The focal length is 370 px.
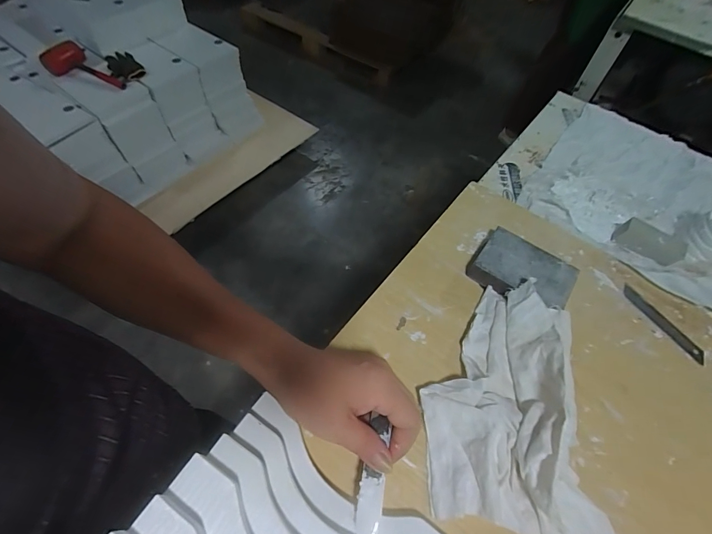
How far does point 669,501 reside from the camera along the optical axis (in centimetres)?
30.7

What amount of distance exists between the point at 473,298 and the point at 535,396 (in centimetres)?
11.4

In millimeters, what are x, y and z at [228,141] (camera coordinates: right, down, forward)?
(-559, -550, 1618)

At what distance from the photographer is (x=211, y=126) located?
155.9cm

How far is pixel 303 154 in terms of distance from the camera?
1.755 metres

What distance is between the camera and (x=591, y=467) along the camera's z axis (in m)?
0.320

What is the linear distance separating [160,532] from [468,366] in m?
0.264

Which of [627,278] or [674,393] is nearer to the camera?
[674,393]

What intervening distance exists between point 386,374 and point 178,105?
62.07 inches

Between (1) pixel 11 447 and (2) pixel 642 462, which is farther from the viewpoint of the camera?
(2) pixel 642 462

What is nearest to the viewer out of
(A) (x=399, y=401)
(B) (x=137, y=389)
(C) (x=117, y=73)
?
(A) (x=399, y=401)

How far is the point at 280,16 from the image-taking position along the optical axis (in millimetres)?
2079

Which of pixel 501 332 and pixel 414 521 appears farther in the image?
pixel 501 332

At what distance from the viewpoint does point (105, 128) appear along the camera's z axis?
4.244 feet

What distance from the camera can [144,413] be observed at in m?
0.536

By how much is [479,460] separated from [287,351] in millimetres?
176

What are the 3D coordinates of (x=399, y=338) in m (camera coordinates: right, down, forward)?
(0.044, 0.073, 0.373)

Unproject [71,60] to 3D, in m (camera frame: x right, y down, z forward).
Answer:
(-1.059, -0.769, 1.375)

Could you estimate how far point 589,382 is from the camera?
0.359 meters

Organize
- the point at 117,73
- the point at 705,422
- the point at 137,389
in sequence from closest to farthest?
the point at 705,422 → the point at 137,389 → the point at 117,73

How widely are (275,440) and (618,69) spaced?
1.277m

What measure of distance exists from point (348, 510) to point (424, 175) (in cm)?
156.7

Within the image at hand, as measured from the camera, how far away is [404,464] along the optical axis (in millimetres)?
314
